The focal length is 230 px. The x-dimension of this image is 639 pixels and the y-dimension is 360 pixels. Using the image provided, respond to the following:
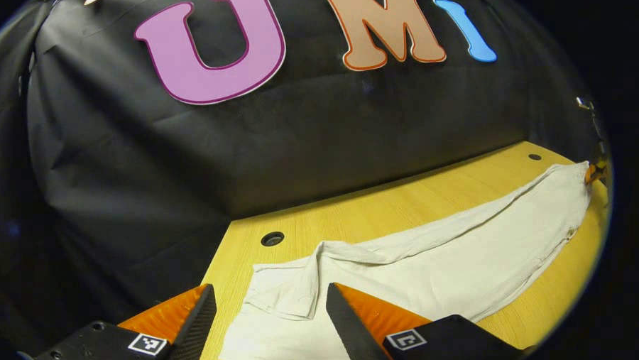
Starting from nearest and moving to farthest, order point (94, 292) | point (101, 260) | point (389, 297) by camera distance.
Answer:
point (389, 297) → point (94, 292) → point (101, 260)

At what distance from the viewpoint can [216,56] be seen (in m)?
0.321

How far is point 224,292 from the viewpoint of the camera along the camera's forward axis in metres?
0.299

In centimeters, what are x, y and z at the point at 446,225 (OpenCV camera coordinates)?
(22.2, 8.2, 33.9)

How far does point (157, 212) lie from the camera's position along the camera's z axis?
1.388ft

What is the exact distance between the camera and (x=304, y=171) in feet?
1.570

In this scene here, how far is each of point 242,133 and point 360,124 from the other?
0.231 metres

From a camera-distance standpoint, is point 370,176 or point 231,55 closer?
point 231,55

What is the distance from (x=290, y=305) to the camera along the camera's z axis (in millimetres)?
256

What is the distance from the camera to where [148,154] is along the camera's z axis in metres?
0.370

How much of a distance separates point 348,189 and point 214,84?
1.253ft

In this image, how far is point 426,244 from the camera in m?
0.311

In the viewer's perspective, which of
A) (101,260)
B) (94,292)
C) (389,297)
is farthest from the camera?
(101,260)

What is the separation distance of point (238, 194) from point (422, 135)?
1.467 ft

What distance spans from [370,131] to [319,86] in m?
0.144

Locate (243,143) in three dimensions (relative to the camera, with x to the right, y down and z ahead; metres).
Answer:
(-0.145, -0.081, 0.416)

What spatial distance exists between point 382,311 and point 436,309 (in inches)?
6.29

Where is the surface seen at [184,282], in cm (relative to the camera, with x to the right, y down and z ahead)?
(-37.4, 34.0, 50.4)

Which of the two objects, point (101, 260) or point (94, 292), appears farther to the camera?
point (101, 260)

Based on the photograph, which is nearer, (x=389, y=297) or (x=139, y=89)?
(x=389, y=297)

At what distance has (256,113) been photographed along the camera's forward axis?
0.389 metres

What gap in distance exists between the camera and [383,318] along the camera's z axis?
0.306ft

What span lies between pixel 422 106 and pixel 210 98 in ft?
1.422
